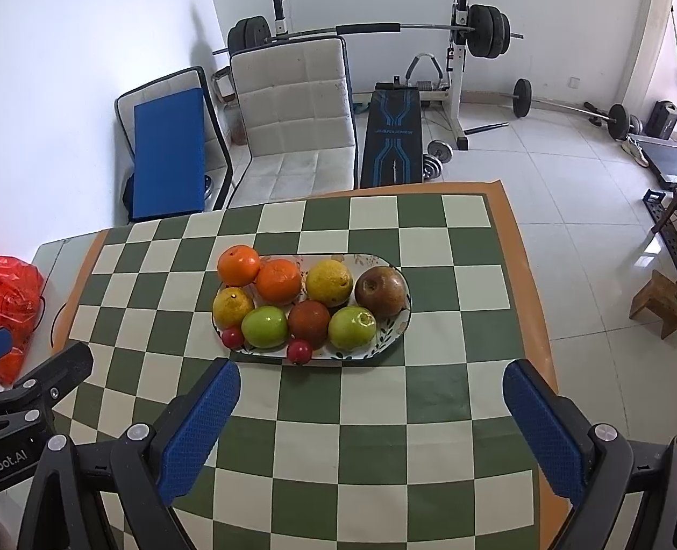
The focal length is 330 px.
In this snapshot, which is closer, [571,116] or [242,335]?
[242,335]

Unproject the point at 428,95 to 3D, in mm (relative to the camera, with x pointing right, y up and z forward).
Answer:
(544, 1132, 1813)

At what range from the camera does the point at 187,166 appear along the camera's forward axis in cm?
96.3

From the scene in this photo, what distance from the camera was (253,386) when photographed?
1.314 feet

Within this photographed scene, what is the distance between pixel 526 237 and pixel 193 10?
2.106 m

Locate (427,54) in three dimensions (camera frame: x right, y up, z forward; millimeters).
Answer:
(502, 1316, 1606)

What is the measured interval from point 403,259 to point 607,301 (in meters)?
1.206

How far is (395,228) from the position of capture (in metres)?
0.506

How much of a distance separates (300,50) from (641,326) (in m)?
1.699

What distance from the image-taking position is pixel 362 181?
144.4cm

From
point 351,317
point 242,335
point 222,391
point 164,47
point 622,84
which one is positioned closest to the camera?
point 222,391

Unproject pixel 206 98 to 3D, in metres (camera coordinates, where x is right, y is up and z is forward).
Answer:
(-0.463, 0.594, 0.953)

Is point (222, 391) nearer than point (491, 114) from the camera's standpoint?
Yes

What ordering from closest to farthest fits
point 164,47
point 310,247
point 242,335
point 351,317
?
point 351,317 → point 242,335 → point 310,247 → point 164,47

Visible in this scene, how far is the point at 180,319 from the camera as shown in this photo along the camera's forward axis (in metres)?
0.470

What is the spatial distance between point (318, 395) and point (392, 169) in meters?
1.258

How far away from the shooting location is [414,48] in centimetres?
165.4

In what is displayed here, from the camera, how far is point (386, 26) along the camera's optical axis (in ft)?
4.303

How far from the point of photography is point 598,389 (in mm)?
889

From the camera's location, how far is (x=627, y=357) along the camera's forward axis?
36.10 inches

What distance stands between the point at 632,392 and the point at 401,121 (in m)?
1.656

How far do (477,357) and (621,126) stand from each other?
8.005ft

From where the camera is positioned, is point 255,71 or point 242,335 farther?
point 255,71
